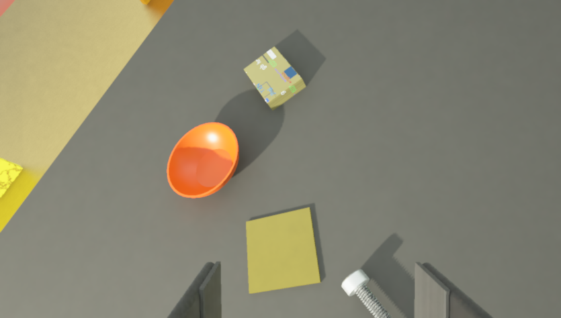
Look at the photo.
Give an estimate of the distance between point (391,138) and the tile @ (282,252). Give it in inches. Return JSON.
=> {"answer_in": 8.5}
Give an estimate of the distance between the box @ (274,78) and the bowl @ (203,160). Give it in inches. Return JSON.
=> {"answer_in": 7.3}
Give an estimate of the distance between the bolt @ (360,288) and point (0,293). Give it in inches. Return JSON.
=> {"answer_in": 26.4}
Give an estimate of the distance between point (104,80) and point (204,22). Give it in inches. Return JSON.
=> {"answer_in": 69.0}
